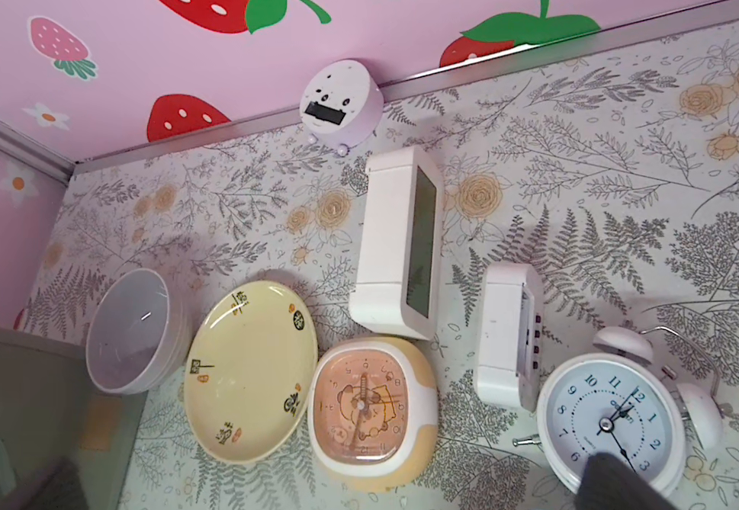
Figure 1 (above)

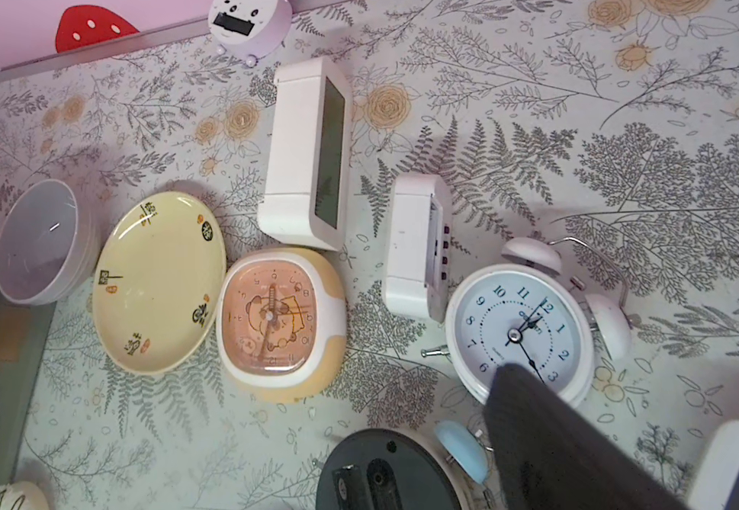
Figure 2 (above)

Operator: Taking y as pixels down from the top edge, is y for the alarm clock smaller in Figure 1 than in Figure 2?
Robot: no
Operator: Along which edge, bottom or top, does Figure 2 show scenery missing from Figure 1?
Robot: bottom
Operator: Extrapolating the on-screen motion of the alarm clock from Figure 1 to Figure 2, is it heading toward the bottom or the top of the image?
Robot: the top
